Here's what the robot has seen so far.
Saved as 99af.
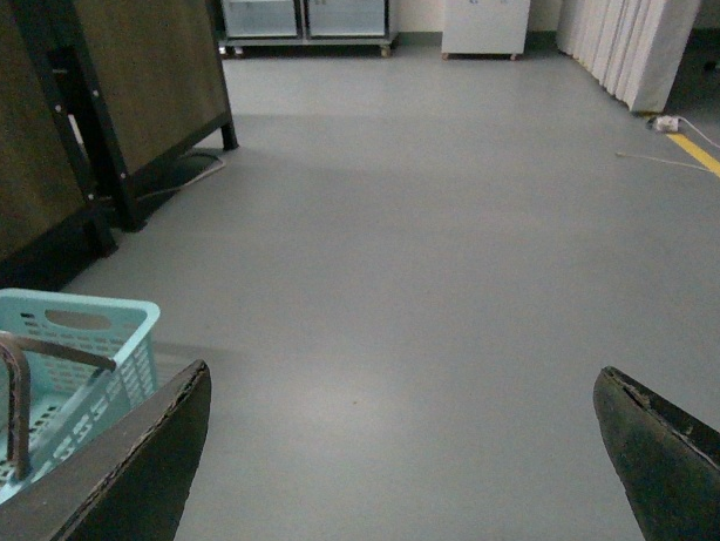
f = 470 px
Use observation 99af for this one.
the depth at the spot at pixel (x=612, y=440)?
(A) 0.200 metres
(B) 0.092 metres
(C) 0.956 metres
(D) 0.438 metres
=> B
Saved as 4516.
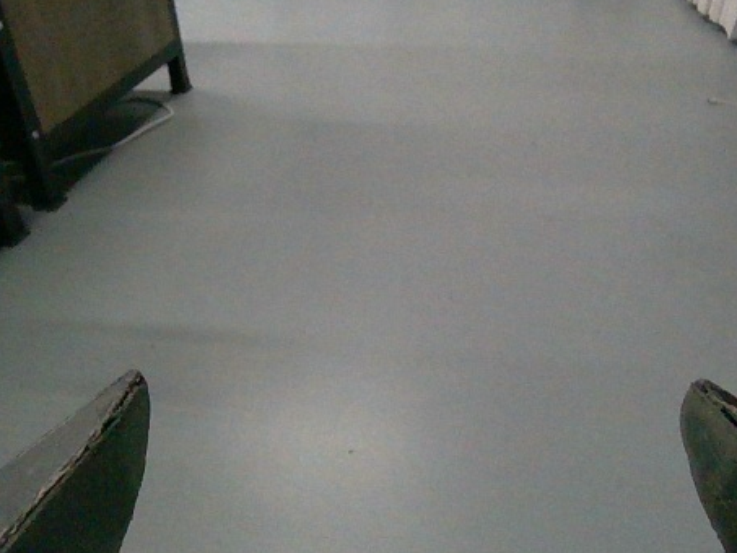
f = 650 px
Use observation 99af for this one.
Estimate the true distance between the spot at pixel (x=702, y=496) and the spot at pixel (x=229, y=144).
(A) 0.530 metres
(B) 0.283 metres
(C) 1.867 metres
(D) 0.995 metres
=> C
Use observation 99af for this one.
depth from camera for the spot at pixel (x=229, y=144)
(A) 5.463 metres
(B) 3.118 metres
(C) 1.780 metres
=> C
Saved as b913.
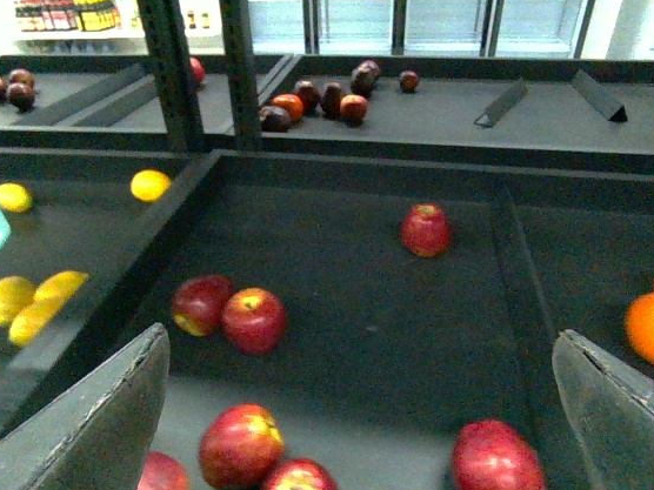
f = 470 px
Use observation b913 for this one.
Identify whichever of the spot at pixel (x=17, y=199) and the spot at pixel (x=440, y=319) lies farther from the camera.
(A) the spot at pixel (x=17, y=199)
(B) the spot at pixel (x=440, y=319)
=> A
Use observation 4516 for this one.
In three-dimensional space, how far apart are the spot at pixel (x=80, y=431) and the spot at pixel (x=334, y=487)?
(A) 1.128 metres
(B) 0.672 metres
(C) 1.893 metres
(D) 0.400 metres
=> B
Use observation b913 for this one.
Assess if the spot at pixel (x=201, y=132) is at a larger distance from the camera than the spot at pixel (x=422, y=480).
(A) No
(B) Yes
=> B
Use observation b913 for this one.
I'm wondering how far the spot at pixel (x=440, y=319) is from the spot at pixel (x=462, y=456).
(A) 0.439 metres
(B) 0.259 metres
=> B
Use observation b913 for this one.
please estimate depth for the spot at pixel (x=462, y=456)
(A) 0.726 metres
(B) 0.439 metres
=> B
